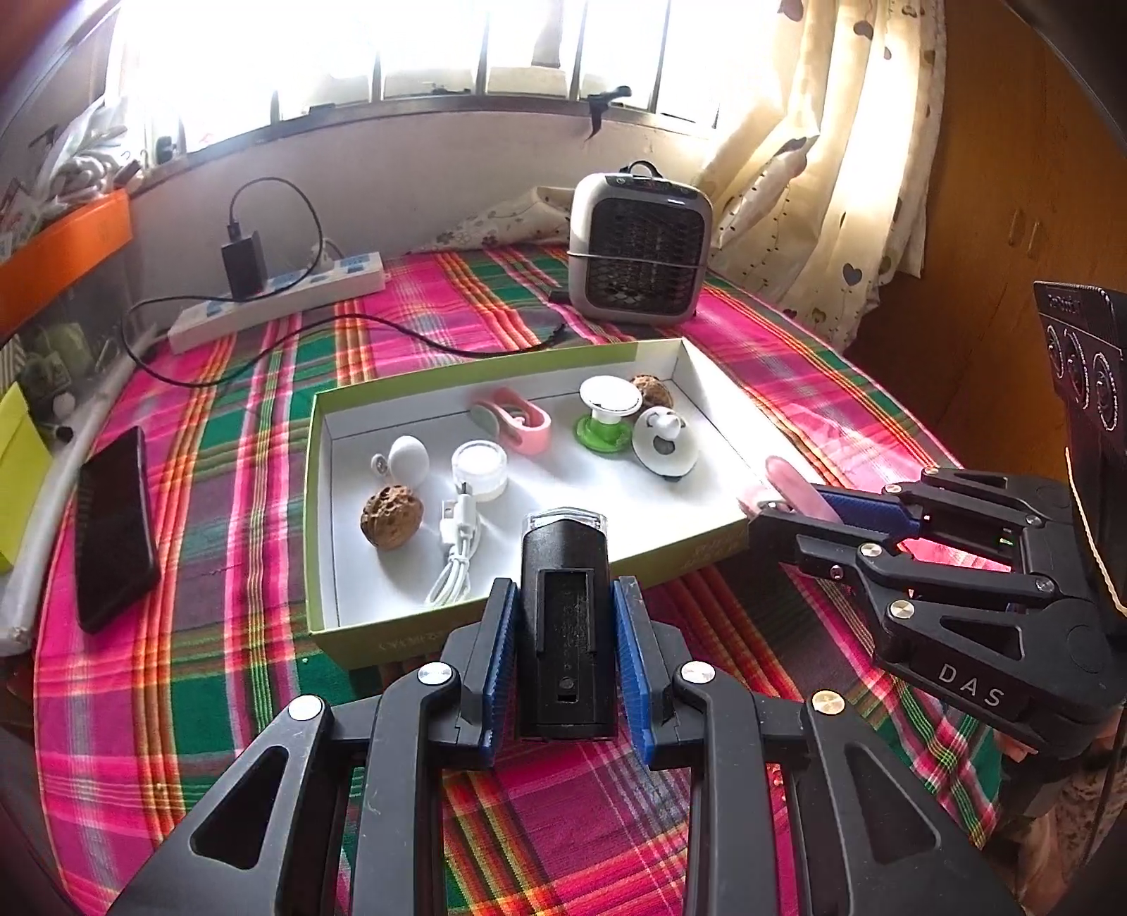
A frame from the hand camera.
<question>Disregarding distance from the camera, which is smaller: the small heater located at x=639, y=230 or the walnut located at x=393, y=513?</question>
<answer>the walnut</answer>
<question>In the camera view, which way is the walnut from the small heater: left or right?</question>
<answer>left</answer>
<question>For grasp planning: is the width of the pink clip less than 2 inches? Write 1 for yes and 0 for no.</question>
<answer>1</answer>
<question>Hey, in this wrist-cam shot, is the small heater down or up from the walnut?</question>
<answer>up</answer>
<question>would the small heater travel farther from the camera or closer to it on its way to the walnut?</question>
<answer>closer</answer>
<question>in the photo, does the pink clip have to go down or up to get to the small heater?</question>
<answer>up</answer>
